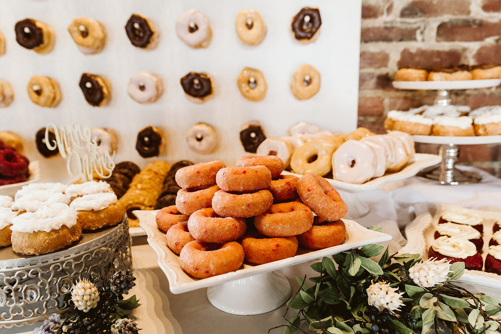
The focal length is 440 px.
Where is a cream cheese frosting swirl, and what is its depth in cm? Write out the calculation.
Position in the image: (45, 218)
Edges: (10, 226), (76, 213)
Span in the image = √((76 - 10)² + (226 - 213)²) = 67 px
Physical span ≈ 8.8 cm
Distance from the camera = focal length · physical span / span in the image = 440 · 8.8 / 67 = 57.8 cm
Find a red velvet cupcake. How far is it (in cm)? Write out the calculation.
Position in the image: (456, 251)
Edges: (431, 244), (483, 260)
Span in the image = √((483 - 431)² + (260 - 244)²) = 54 px
Physical span ≈ 7.8 cm
Distance from the camera = focal length · physical span / span in the image = 440 · 7.8 / 54 = 63.6 cm
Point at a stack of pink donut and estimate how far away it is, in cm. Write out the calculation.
Position in the image: (248, 215)
Edges: (158, 223), (345, 206)
Span in the image = √((345 - 158)² + (223 - 206)²) = 188 px
Physical span ≈ 23.7 cm
Distance from the camera = focal length · physical span / span in the image = 440 · 23.7 / 188 = 55.5 cm
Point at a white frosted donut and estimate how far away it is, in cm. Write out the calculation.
Position in the image: (353, 162)
Edges: (332, 174), (373, 151)
Span in the image = √((373 - 332)² + (174 - 151)²) = 47 px
Physical span ≈ 7.8 cm
Distance from the camera = focal length · physical span / span in the image = 440 · 7.8 / 47 = 73.0 cm
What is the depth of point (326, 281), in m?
0.578
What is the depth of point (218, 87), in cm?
106.0
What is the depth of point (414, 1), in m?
1.111
